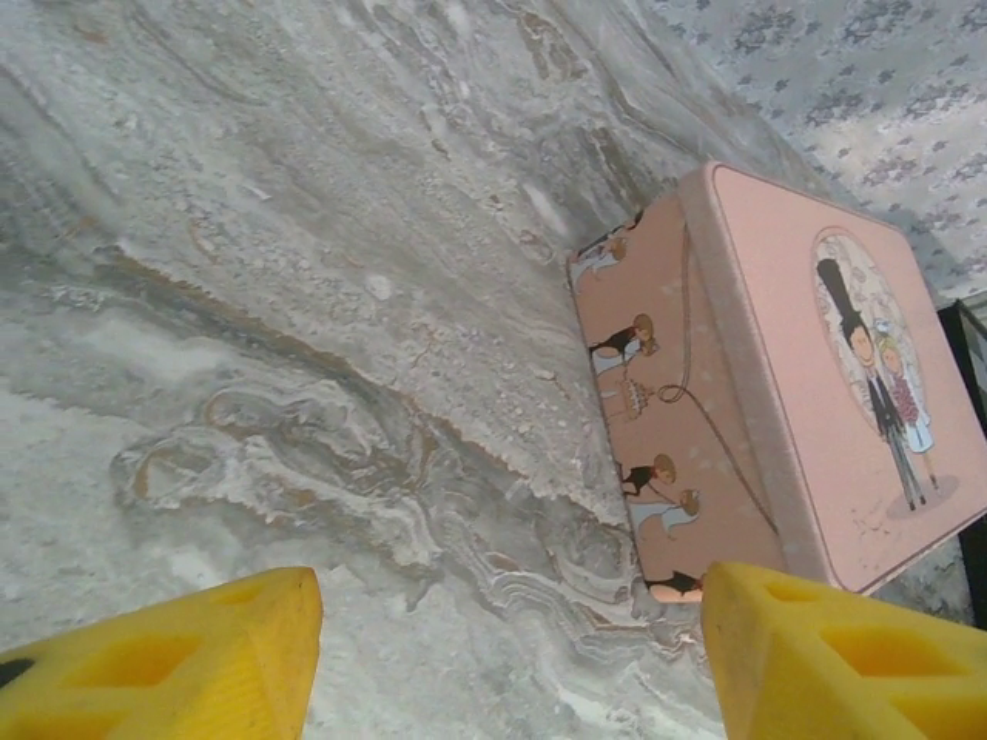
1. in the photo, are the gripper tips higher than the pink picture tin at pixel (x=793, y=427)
nope
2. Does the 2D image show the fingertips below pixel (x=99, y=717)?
nope
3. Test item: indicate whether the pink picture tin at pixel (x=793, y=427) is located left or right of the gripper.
right
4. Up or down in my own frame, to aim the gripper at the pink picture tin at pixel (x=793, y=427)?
down
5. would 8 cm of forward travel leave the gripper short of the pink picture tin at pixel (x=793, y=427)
yep
